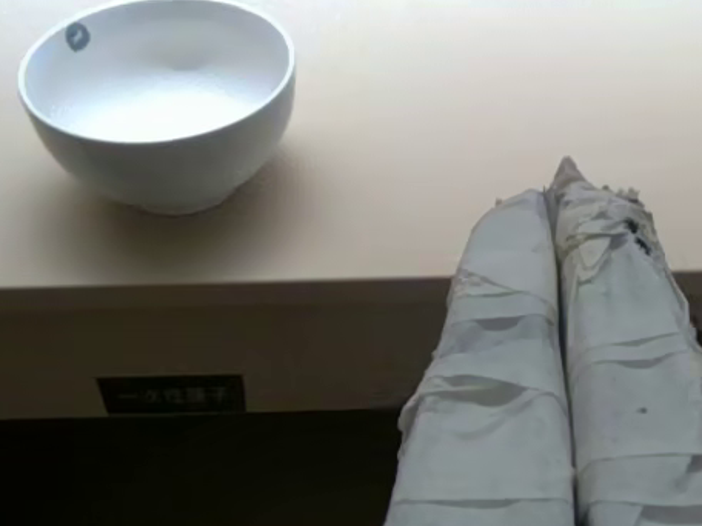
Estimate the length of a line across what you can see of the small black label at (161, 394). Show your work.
Actual size: about 5.9 cm
Edges: (102, 396), (244, 393)
Size in pixels = sqrt((244 - 102)^2 + (396 - 393)^2) = 142 px
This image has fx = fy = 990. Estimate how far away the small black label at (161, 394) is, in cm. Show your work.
Distance from the camera = focal length * actual size / size in pixels = 990 * 5.9 / 142 = 41.1 cm
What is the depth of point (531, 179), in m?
0.441
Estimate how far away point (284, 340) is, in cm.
39.7
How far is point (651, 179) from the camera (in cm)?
44.5
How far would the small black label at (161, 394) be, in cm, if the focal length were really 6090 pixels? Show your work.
Distance from the camera = focal length * actual size / size in pixels = 6090 * 5.9 / 142 = 253.0 cm
